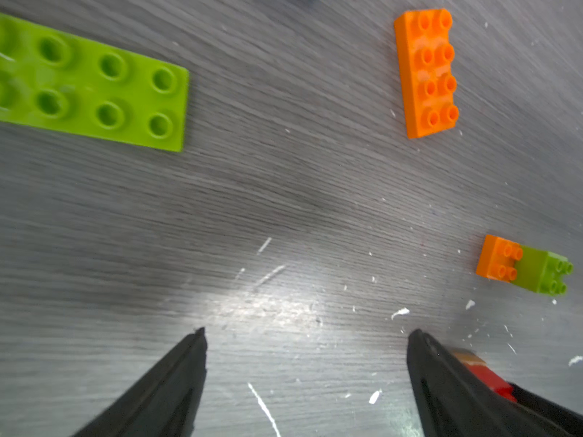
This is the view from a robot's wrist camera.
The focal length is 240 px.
Question: Based on this photo, what's the distance between the orange oblong brick near (428, 71) and the lime green plate near (71, 79)? Use m.
Answer: 0.167 m

Question: Based on this photo, what's the distance between point (214, 354) and point (379, 160)? Use m.
Answer: 0.137 m

Question: Based on this photo, what's the distance between point (352, 290) and point (202, 405)? Use m.
Answer: 0.100 m

Question: Based on this photo, what's the distance between point (147, 129) and point (103, 258)? Use m.
Answer: 0.055 m

Question: Range to the lime green plate near (71, 79)? Use m.
Answer: 0.086 m

Question: The orange oblong brick near (428, 71) is how far from the camera? Use m.
Answer: 0.136 m

Question: From this vantage point, how far off is point (158, 321)? Use m.
Answer: 0.119 m

